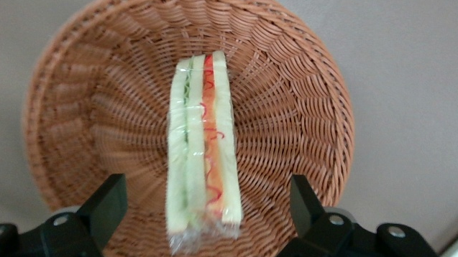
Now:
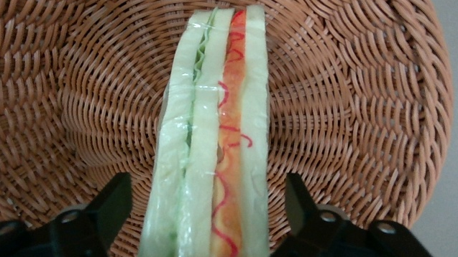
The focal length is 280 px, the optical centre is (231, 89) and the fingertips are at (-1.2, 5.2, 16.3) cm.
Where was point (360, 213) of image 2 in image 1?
[315, 179]
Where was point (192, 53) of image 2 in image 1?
[181, 88]
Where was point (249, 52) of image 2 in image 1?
[216, 81]
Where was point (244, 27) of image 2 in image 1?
[212, 66]
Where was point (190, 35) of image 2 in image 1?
[179, 76]
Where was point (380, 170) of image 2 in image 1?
[321, 147]
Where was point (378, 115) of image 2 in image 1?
[312, 110]
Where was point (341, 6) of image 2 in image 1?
[271, 43]
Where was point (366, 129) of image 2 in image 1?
[308, 121]
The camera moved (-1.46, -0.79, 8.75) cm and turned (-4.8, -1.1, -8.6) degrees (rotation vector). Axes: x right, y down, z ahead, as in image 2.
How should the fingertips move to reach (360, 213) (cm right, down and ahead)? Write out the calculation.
Same point in image 1: (315, 179)
Lens distortion: small
Corrected for the turn = (315, 179) rotated by (4.8, 1.1, 8.6) degrees = (306, 166)
Disparity in x = 306 - 360 = -54 px
Pixels from centre = 306 - 231 = 75 px
Depth = (focal length * move right - pixels from centre * move ahead) / disparity = (280 * (-1.46) - 75 * 8.75) / (-54) = (-408.8 - 656.25) / (-54) = -1065.05 / (-54) = 19.7 cm
Right of the camera = (x - centre x) * depth / focal length = (360 - 231) * 19.7 / 280 = 9.1 cm
Down from the camera = (y - centre y) * depth / focal length = (213 - 89) * 19.7 / 280 = 8.7 cm
From the fingertips = (right, down, depth) - fingertips = (9.1, 8.7, 19.7) - (-1.2, 5.2, 16.3) = (10.3, 3.5, 3.4) cm
Would the fingertips close on that exact spot? no
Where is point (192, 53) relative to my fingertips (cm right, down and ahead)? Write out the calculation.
Same point in image 1: (181, 88)
Lens distortion: small
Corrected for the turn = (181, 88) rotated by (4.8, 1.1, 8.6) degrees = (189, 58)
Disparity in y = 58 - 53 = 5 px, too small to triangulate
Depth by eye ≈ 15.1 cm
Right of the camera = (x - centre x) * depth / focal length = (192 - 231) * 15.1 / 280 = -2.1 cm
Down from the camera = (y - centre y) * depth / focal length = (53 - 89) * 15.1 / 280 = -1.9 cm
From the fingertips = (right, down, depth) - fingertips = (-2.1, -1.9, 15.1) - (-1.2, 5.2, 16.3) = (-0.9, -7.1, -1.2) cm
Would the fingertips close on that exact spot? no
